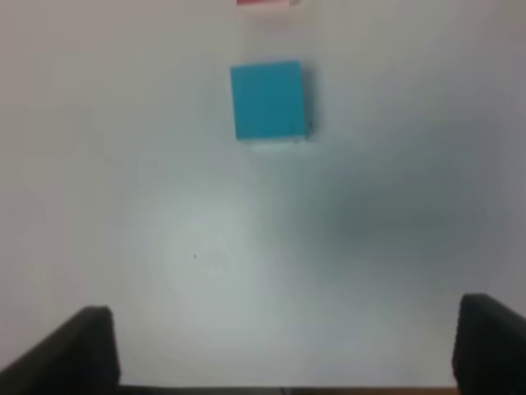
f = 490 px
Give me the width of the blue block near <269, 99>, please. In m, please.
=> 0.041 metres
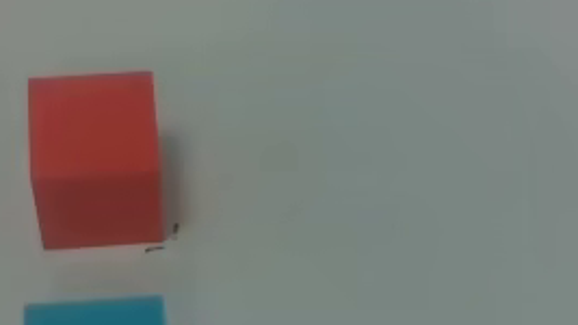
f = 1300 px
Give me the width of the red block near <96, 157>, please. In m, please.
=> 0.041 metres
